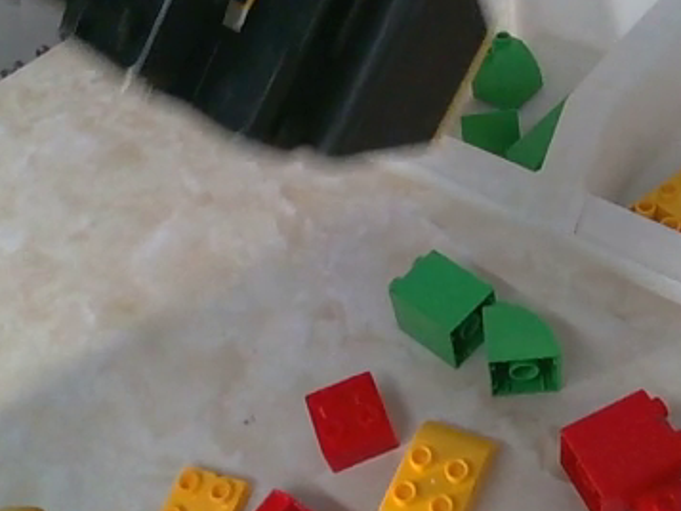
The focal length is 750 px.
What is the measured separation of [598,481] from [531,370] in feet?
0.214

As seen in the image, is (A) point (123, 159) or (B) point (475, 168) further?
(A) point (123, 159)

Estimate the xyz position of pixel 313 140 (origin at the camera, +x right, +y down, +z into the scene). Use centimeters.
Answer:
(-0.6, -2.6, 17.1)

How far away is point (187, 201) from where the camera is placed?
0.464 m

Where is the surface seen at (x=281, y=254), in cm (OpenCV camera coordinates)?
(-3.2, -0.1, 42.1)

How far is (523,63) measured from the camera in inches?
17.33

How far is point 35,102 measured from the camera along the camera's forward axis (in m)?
0.569

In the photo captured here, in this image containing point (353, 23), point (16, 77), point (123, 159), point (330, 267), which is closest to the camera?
point (353, 23)

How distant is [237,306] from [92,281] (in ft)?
0.307

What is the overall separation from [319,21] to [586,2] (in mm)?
348

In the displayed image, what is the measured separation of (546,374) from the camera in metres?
0.330

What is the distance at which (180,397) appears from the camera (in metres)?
0.376

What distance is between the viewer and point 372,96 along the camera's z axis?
16.8 centimetres

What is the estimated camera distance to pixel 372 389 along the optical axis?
1.082ft

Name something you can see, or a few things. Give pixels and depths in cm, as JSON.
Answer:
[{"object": "worktop", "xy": [35, 273], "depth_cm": 45.3}]

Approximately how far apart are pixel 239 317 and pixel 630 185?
218 millimetres

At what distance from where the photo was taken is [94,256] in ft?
1.481

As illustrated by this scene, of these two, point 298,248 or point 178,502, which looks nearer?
point 178,502
